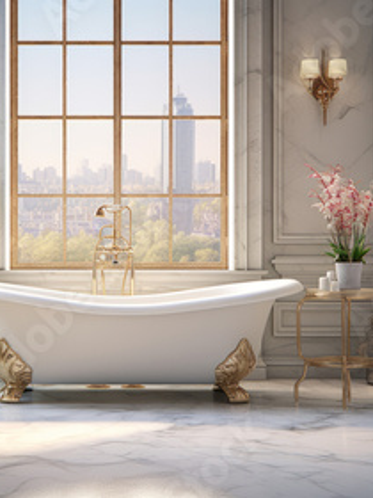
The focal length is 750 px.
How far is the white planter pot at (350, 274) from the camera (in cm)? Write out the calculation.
Edges: (335, 274), (362, 274)
Actual span ≈ 14.5 cm
Apparent span = 362 - 335 = 27 px
Distance from the camera = focal length * actual span / apparent span = 750 * 14.5 / 27 = 402.8 cm
